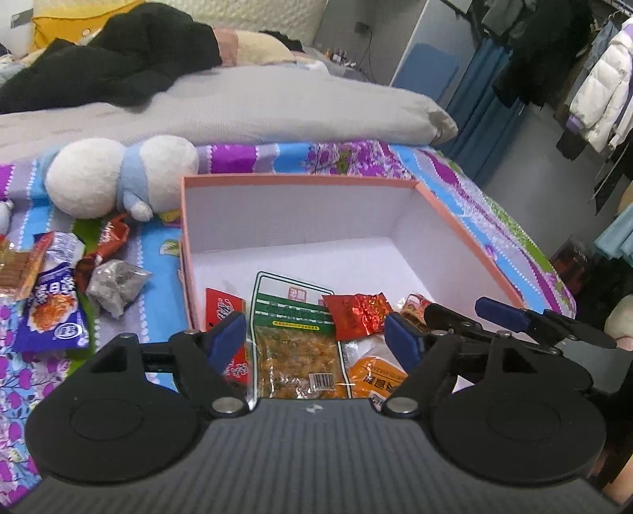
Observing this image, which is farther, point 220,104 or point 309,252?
point 220,104

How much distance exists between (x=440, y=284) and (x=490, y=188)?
7.158ft

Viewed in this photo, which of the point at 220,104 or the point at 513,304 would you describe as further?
the point at 220,104

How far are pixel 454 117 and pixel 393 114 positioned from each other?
175.2 centimetres

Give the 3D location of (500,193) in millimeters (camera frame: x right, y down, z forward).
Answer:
(1489, -441, 2032)

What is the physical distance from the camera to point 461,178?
82.8cm

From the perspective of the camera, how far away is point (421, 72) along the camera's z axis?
1491 millimetres

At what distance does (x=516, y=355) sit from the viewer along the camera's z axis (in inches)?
3.02

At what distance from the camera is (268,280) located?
297mm

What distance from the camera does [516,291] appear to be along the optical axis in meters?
0.480

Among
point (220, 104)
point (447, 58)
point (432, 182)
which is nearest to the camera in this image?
point (220, 104)

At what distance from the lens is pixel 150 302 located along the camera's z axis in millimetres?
284

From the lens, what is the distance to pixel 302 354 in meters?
0.273

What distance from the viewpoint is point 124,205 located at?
31.9cm

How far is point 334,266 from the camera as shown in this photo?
0.413 m

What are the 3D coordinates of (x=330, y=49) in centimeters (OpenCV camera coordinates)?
(10.5, -139.0, 173.2)

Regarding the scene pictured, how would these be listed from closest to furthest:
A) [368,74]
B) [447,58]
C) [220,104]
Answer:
[220,104] → [447,58] → [368,74]

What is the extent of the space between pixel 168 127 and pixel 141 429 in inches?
20.57

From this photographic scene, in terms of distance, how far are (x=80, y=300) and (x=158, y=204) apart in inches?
6.16

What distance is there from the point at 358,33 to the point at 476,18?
90.6cm

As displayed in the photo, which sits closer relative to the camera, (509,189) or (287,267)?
(287,267)

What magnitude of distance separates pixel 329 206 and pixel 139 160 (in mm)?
256

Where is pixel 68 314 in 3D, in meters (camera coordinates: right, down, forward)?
(-0.251, 0.067, 0.216)
